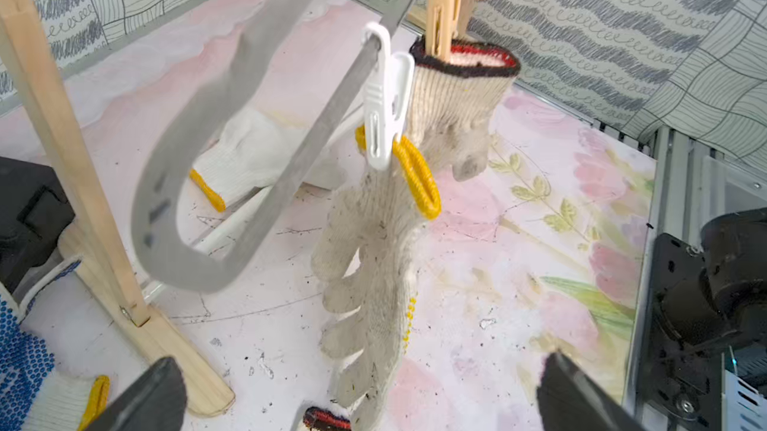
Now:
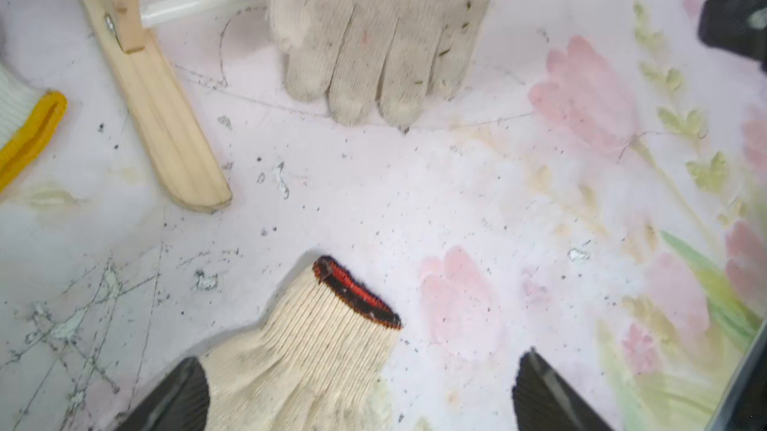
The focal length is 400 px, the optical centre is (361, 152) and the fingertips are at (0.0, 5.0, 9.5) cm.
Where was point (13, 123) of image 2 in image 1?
[78, 410]
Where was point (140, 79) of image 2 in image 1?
[152, 340]
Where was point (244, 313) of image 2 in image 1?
out of view
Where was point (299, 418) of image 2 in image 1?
out of view
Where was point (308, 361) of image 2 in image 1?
out of view
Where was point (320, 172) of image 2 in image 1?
[289, 347]
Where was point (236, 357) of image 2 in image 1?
out of view
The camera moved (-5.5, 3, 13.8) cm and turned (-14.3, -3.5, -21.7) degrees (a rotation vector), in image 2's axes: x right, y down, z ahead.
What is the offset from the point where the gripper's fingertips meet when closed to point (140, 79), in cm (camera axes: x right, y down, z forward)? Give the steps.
Same point in image 1: (152, 340)
Lens distortion: small, but non-square pixels can throw off triangulation
Estimated depth ~ 22.7 cm
Right of the camera ~ -12.5 cm
Down from the camera ~ -3.9 cm
Offset = (right, down, depth) - fingertips = (-12.5, -3.9, 22.7) - (0.0, 5.0, 9.5) = (-12.5, -8.9, 13.2) cm
Between the fingers? no
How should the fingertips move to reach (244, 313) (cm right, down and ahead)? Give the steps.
Same point in image 1: out of view, so can't triangulate
Estimated depth ~ 21.7 cm
Right of the camera ~ -6.4 cm
Down from the camera ~ 8.2 cm
Offset = (right, down, depth) - fingertips = (-6.4, 8.2, 21.7) - (0.0, 5.0, 9.5) = (-6.4, 3.2, 12.2) cm
Between the fingers? no
